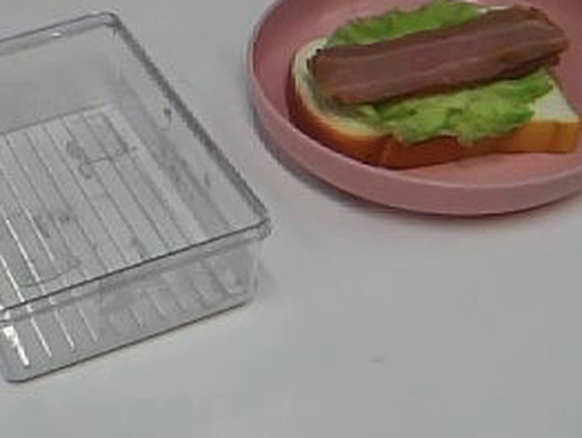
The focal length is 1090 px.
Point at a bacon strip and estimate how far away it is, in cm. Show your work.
Pixel: (505, 43)
Opposite edges: (316, 82), (561, 31)
Size in the image = √((561 − 316)² + (82 − 31)²) = 250 px
True size ≈ 13.2 cm
Distance = focal length × true size ÷ size in the image = 1090 × 13.2 ÷ 250 = 57.6 cm
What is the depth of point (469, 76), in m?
0.556
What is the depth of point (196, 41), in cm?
64.7
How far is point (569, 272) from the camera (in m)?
0.506
